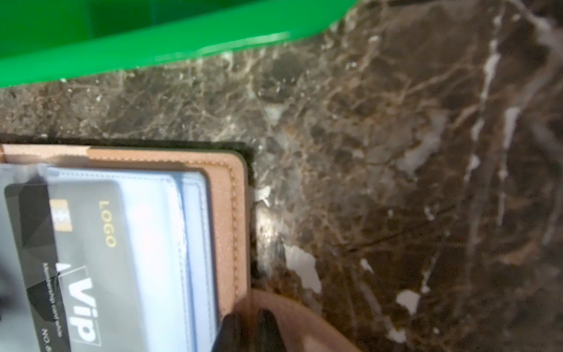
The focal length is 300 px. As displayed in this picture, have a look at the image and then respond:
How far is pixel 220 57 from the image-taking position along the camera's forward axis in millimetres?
84

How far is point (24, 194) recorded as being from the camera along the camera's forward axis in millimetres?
104

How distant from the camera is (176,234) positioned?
9.0cm

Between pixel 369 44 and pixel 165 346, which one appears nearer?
pixel 369 44

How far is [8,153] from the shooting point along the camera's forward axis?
105 mm

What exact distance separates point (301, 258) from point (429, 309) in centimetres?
3.5

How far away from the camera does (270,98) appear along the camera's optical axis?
0.08m

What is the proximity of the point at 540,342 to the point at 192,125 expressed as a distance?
0.10 m

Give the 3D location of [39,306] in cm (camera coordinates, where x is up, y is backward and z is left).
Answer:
(-4.9, -11.3, 9.7)

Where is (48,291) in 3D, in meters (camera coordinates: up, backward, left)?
(-0.042, -0.110, 0.091)

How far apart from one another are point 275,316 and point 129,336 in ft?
0.17

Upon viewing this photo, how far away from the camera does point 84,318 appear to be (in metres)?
0.11

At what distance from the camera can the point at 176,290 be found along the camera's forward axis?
0.09m

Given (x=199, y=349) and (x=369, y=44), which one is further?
(x=199, y=349)

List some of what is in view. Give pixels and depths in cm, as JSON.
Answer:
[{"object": "green plastic tray", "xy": [3, 14], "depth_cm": 6.7}]

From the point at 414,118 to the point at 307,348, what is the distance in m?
0.07

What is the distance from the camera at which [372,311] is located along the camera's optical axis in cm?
9.1
